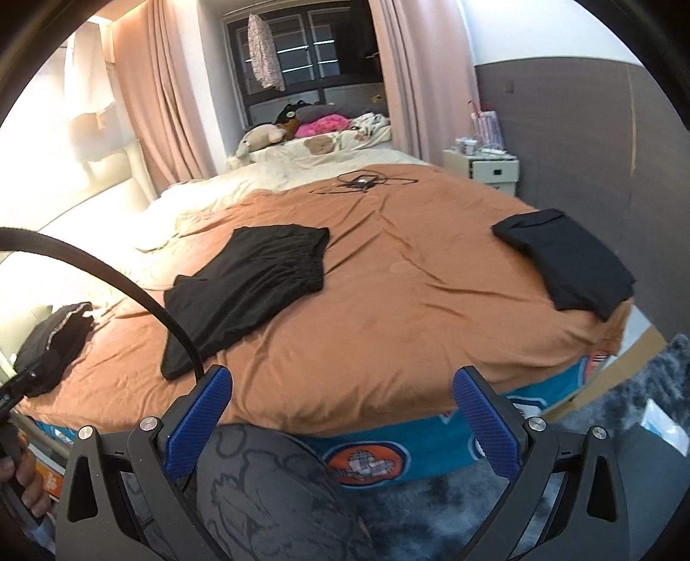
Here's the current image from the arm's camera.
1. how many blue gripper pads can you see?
two of them
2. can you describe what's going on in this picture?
it's a wide fisheye view of a bedroom, with a gripper's two blue-padded fingers at the bottom. a big bed with an orange-brown cover has dark clothes laid on it, and there's a pile of plush-looking things by the window. pinkish curtains hang at the window and a small white cabinet stands beside the bed.
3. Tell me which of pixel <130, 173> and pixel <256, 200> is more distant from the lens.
For pixel <130, 173> versus pixel <256, 200>, the deeper object is pixel <130, 173>.
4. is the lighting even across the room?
no, the left side is much brighter and looks washed out.
